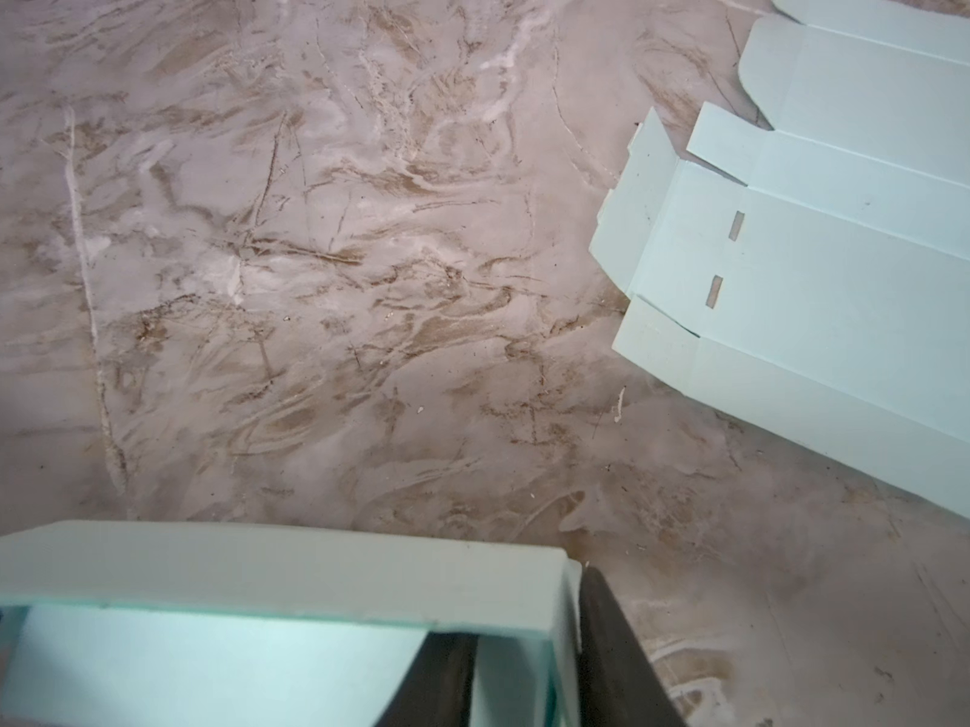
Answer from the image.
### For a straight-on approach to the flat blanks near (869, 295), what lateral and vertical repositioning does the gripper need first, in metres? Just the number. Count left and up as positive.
[-0.194, 0.013]

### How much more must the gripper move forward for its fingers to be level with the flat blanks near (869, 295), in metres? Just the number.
0.156

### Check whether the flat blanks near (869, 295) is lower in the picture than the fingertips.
no

